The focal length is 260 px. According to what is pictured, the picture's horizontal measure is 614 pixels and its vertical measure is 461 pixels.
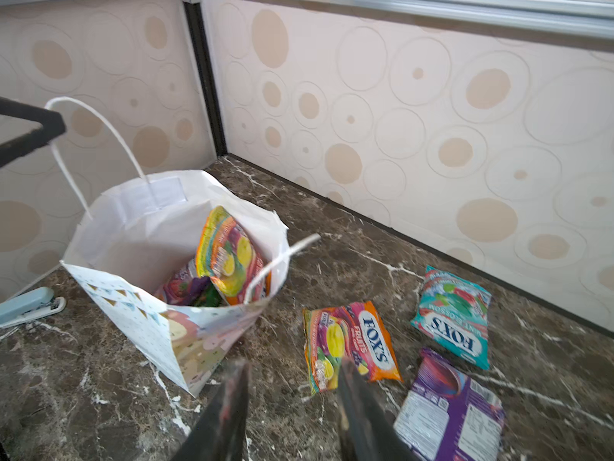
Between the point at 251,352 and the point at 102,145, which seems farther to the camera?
the point at 102,145

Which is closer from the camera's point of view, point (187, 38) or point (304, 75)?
point (304, 75)

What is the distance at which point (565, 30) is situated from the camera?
1.106ft

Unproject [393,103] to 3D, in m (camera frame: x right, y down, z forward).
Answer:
(0.171, -0.238, 0.524)

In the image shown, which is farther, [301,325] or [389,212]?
[389,212]

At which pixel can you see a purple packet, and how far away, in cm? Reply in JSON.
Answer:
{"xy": [450, 408], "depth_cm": 39.6}

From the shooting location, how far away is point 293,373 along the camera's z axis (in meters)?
0.44

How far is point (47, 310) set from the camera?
0.46 meters

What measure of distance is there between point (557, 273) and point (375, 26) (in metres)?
0.57

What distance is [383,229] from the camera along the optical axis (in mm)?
665

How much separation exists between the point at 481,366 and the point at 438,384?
10.4 centimetres

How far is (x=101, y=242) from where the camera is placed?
0.960ft

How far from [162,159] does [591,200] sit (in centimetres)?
93.5

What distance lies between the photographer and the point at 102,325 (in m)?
0.46

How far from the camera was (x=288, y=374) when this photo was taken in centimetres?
43.8

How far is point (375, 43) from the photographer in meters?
0.48

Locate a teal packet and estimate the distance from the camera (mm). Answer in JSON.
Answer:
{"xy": [450, 315], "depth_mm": 484}

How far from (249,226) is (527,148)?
47.9cm

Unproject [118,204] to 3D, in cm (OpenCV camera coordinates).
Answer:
(-23.5, -3.1, 30.7)
